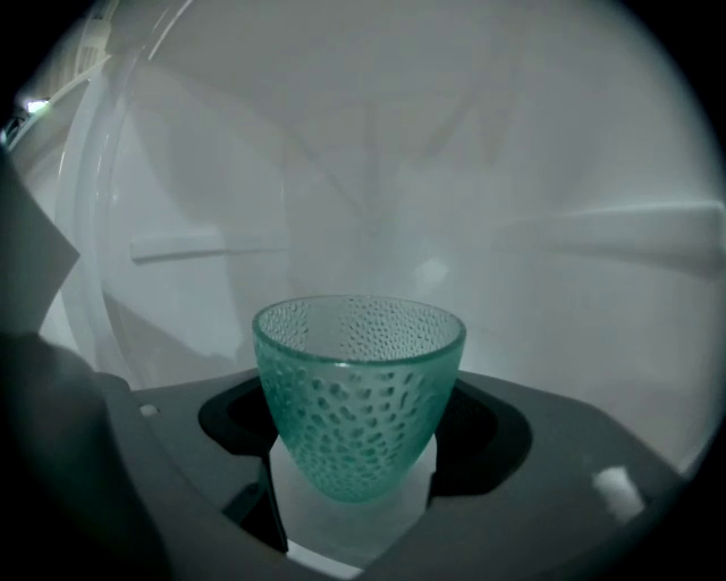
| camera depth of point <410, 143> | 117 millimeters |
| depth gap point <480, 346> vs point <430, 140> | 28 millimeters |
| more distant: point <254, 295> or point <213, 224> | point <254, 295> |
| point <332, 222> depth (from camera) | 155 millimeters |
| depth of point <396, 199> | 133 millimeters |
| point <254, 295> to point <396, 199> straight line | 152 millimeters |
